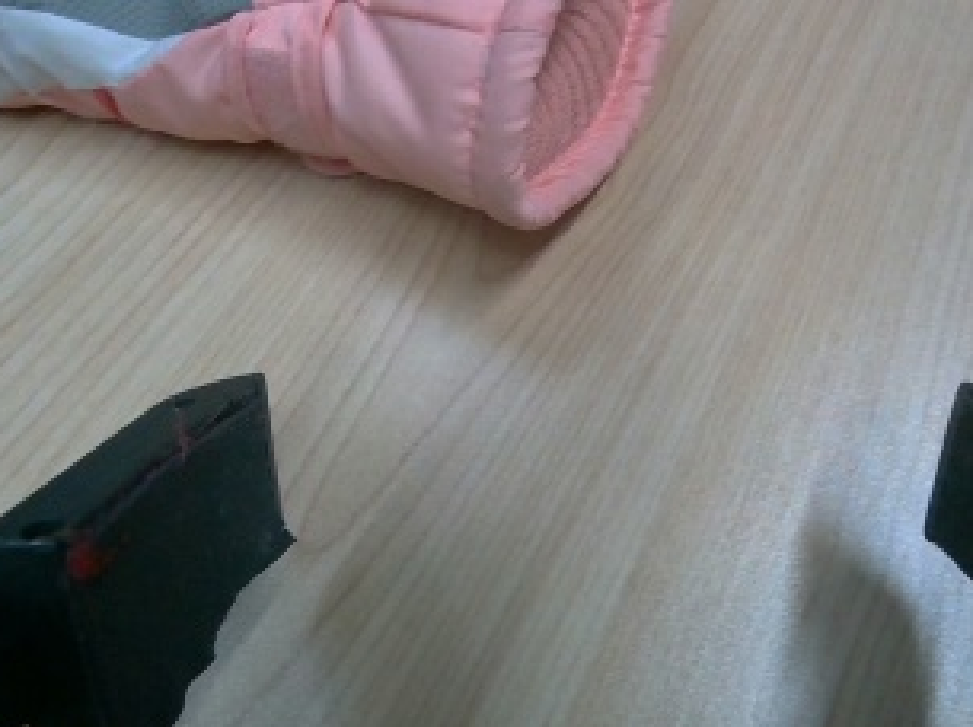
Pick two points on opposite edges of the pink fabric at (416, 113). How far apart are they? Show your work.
Physical size ≈ 12.8 cm
Opposite edges: (74, 113), (639, 113)
Apparent size = 639 - 74 = 565 px
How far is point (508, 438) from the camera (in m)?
0.117
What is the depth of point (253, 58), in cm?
12.8
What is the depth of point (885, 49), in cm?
16.2
